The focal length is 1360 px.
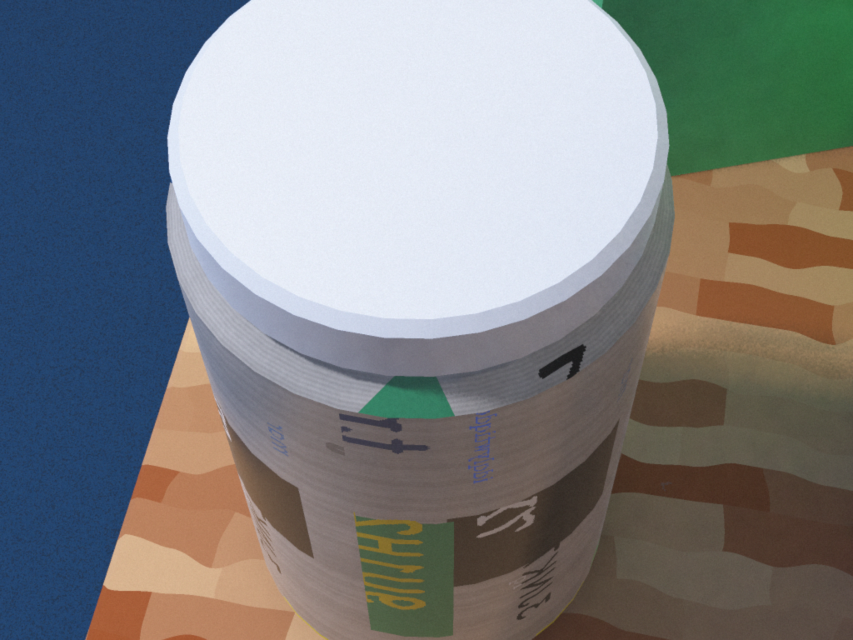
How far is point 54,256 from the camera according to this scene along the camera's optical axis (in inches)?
46.09

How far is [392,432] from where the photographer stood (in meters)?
0.210

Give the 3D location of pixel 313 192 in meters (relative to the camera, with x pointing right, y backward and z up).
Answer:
(-0.017, -0.204, 0.019)

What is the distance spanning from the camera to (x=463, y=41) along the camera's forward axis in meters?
0.220

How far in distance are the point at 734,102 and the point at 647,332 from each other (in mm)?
156

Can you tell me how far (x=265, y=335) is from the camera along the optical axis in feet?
0.687

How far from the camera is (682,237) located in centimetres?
38.3

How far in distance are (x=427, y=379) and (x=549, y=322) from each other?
21 millimetres

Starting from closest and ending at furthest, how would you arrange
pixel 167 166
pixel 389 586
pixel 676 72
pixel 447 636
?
1. pixel 389 586
2. pixel 447 636
3. pixel 676 72
4. pixel 167 166

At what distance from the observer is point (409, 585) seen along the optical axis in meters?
0.267

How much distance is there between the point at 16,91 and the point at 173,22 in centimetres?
16.4

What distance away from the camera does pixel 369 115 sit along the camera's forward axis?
21.2cm

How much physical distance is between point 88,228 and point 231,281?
102.3cm

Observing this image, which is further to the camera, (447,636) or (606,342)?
(447,636)

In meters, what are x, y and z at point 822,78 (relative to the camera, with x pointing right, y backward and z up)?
(0.108, -0.369, 0.066)

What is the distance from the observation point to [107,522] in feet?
3.411

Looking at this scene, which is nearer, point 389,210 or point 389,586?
point 389,210

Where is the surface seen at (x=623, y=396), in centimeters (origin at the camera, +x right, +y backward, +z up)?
(3.5, -24.1, -1.4)

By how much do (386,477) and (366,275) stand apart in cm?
4.4

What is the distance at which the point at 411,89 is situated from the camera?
0.703 feet

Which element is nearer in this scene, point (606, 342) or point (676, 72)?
point (606, 342)

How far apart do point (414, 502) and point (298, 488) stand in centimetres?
2.3

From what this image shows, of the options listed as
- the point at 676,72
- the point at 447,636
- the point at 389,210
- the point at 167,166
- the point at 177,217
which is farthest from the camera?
the point at 167,166
